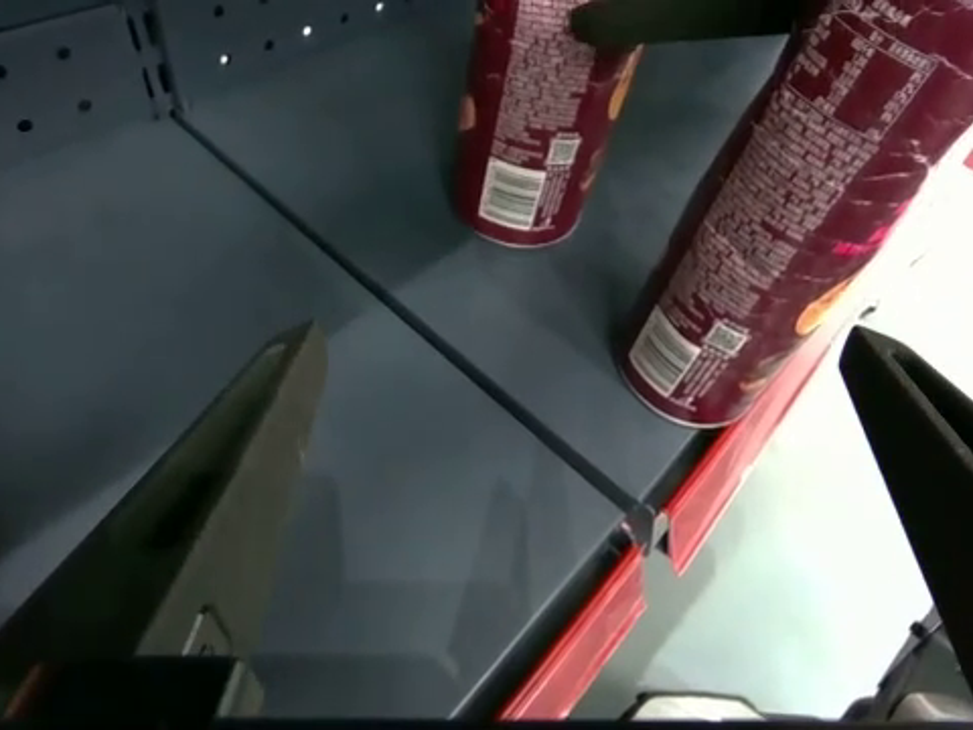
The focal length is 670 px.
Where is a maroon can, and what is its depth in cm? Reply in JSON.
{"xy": [546, 84], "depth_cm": 25.1}
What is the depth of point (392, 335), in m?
0.274
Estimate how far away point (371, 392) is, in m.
0.257
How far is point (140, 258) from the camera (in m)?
0.269
